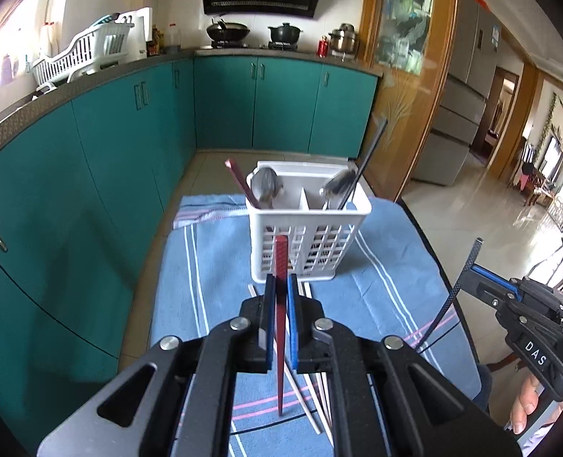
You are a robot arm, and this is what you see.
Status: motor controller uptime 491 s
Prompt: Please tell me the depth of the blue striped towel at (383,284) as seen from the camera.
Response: 365mm

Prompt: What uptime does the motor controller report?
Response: The motor controller reports an uptime of 491 s.

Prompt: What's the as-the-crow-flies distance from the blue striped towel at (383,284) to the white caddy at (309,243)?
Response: 187mm

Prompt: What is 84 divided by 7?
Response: It is 12.

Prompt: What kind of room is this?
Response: It is a kitchen.

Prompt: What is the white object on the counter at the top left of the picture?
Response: It is a plastic dish rack.

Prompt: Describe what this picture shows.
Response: A black robotic gripper reaches over a table where a white slotted basket holds several utensils, with cabinets and cookware in the background.

